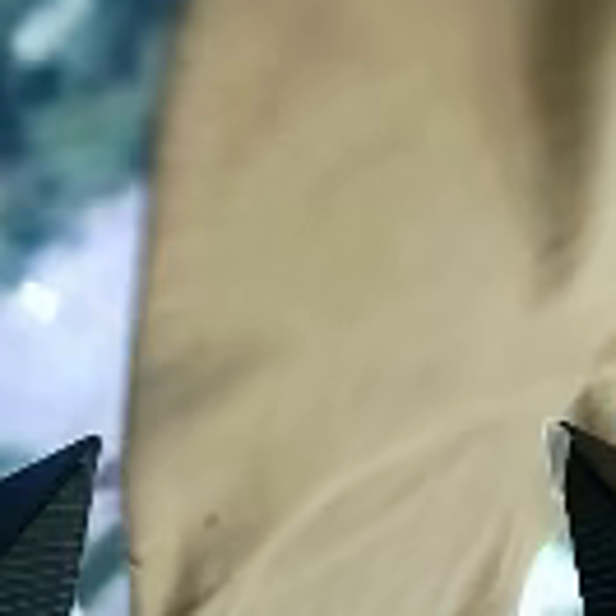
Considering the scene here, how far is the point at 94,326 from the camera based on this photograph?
0.18 m

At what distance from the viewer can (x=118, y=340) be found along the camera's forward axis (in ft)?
0.62

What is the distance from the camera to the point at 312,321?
0.23 metres

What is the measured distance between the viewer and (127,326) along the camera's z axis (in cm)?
19.0

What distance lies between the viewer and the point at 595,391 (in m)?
0.37
